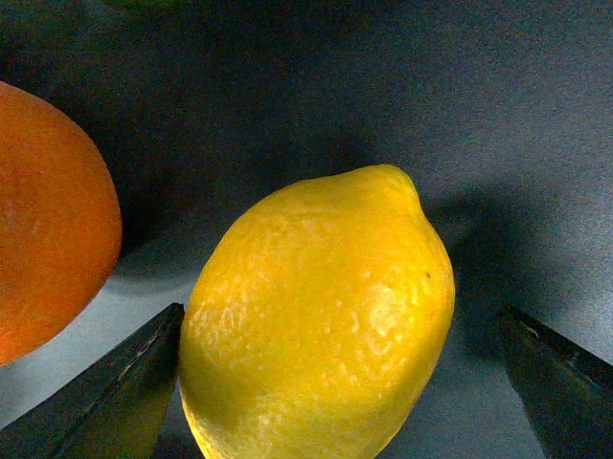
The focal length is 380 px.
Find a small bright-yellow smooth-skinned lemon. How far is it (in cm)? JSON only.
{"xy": [316, 326], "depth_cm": 7.4}
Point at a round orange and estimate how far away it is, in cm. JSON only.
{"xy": [48, 211], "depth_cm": 10.1}
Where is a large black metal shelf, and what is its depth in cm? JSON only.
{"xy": [479, 115], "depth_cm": 11.8}
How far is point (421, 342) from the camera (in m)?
0.077
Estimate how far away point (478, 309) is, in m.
0.123
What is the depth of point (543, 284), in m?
0.117
